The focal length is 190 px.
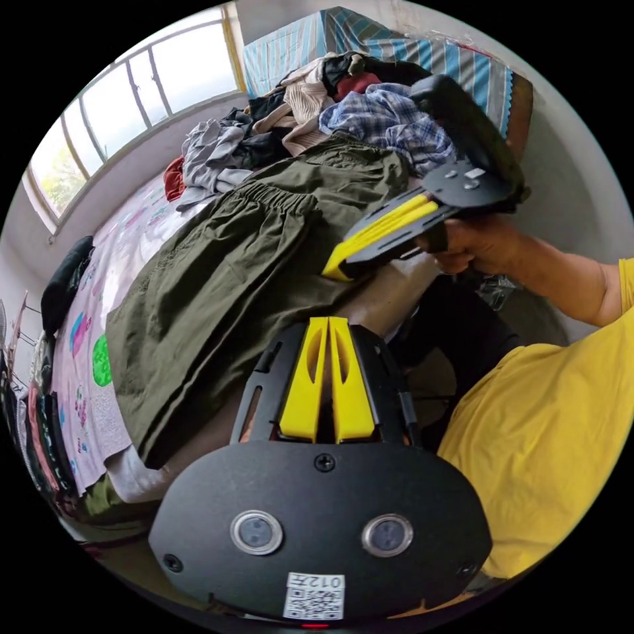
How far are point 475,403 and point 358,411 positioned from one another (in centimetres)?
28.3

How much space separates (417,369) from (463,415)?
2.125 ft

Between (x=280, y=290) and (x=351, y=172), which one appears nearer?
(x=280, y=290)

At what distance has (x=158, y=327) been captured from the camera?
20.0 cm

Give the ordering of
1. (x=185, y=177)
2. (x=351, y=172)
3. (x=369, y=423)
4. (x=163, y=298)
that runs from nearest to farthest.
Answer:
1. (x=369, y=423)
2. (x=163, y=298)
3. (x=351, y=172)
4. (x=185, y=177)

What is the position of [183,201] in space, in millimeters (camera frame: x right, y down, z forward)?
(-399, -360, 389)

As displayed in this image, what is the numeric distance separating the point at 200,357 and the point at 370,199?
324 mm

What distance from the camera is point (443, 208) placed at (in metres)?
0.103

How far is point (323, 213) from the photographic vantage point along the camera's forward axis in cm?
24.2

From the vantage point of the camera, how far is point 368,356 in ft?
0.296

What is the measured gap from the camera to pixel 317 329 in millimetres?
110

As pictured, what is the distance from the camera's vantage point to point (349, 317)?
198mm

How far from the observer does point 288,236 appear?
0.208 meters

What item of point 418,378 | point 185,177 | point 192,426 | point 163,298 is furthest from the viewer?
point 418,378

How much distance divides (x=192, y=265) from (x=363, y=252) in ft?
0.742

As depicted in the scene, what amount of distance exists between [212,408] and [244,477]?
0.444ft

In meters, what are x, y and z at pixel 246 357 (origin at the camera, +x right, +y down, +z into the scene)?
(-0.065, 0.031, 0.158)

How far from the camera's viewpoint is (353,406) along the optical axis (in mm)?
70

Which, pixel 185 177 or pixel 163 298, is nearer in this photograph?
pixel 163 298

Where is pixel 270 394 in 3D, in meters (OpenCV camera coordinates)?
(-0.020, 0.030, 0.073)

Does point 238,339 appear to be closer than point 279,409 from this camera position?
No

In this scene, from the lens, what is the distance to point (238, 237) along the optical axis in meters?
0.236

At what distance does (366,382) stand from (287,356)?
0.040 metres
